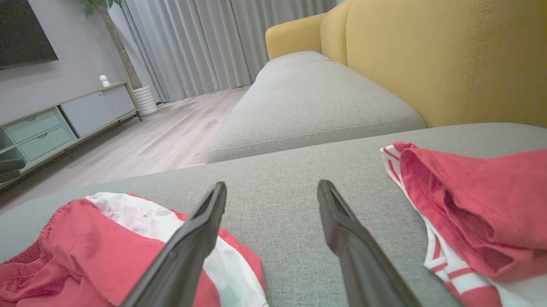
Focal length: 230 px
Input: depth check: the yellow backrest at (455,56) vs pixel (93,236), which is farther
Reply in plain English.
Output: Looking at the yellow backrest at (455,56) and pixel (93,236), the one further back is the yellow backrest at (455,56).
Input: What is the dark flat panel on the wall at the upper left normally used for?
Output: It looks like a television, which is used for watching shows and videos.
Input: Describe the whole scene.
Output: A two-fingered gripper is held over a grey sofa seat in a living room, with red and white clothing lying to its left and right. The sofa has a yellow back and extends away from the camera. Behind it are grey curtains, a light wood-look floor, a potted plant and a low cabinet beneath a dark wall-mounted screen.
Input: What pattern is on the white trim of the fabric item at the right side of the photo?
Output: Red stripes
